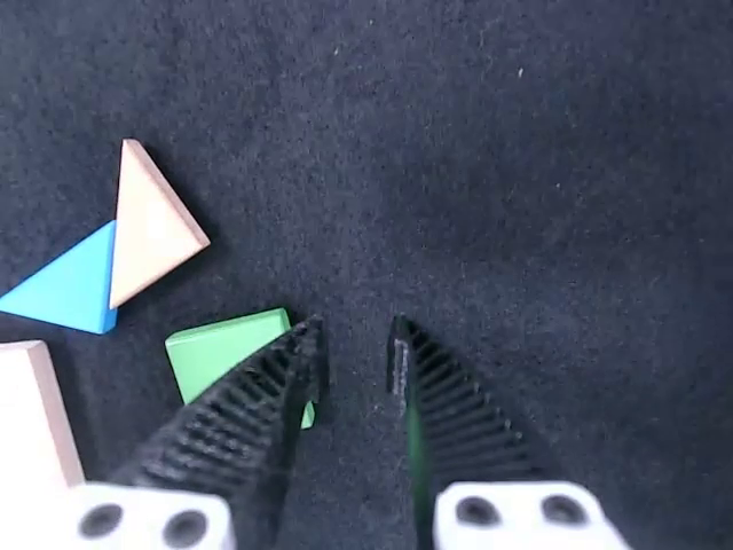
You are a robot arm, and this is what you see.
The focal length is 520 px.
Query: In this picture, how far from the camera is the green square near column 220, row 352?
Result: It's 15 cm away.
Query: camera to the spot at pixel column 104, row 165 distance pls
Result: Estimated at 15 cm.
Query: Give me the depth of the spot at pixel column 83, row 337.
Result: Somewhere near 16 cm.
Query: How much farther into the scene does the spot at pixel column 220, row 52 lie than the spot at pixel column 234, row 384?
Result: Around 4 cm, I think.
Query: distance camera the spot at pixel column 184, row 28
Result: 14 cm, roughly.
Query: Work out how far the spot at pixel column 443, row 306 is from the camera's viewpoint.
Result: Roughly 15 cm.
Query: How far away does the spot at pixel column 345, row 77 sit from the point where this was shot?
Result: It's 14 cm away.
